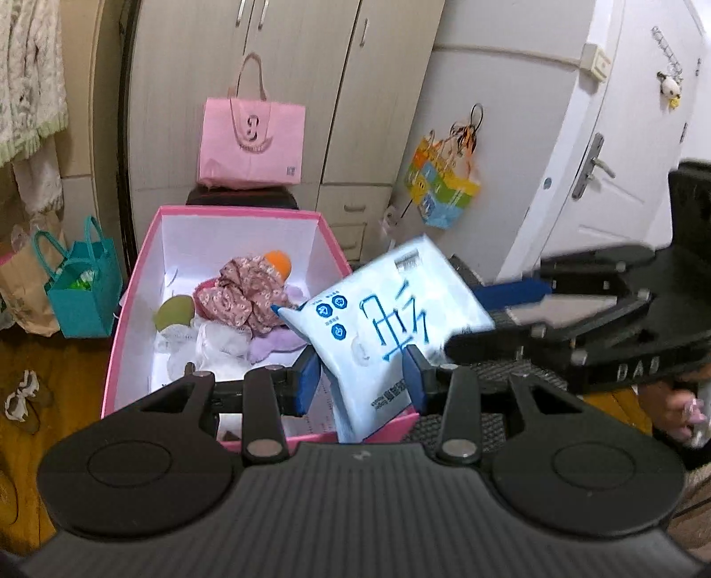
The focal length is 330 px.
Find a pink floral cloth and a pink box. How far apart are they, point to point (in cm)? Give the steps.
Pink floral cloth: pixel (248, 286), depth ≈ 29.2 cm
Pink box: pixel (186, 247), depth ≈ 37.2 cm
Gap in the image plane ≈ 12.1 cm
Depth gap = 37.2 − 29.2 = 8.0 cm
Distance = √(gap in the image plane² + depth gap²) = √(12.1² + 8.0²) = 14.5 cm
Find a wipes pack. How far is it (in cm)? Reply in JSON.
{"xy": [405, 298], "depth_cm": 18.4}
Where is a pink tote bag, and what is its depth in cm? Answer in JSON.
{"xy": [253, 141], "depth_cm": 89.1}
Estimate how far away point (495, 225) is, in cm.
93.3
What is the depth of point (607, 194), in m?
0.886
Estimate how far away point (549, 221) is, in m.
0.866
